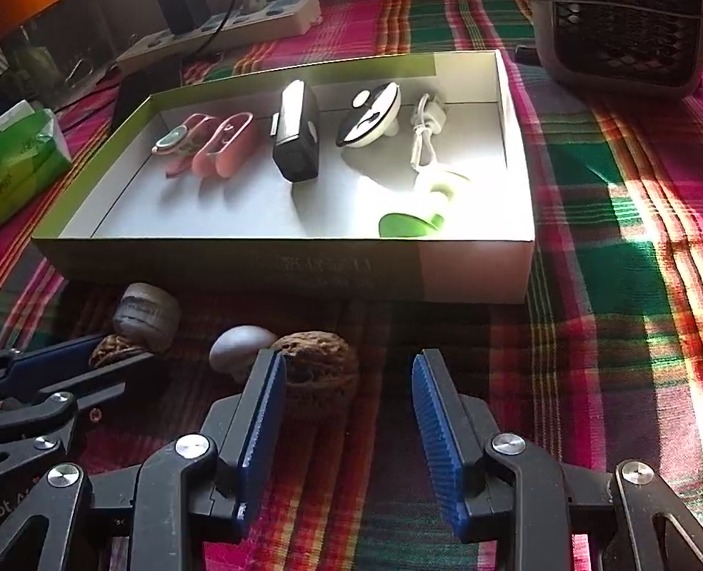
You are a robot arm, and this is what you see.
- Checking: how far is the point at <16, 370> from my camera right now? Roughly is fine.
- around 133 mm
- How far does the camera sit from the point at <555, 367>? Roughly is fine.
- around 138 mm
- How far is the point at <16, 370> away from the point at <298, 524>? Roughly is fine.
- around 120 mm
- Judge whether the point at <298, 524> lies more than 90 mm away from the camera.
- yes
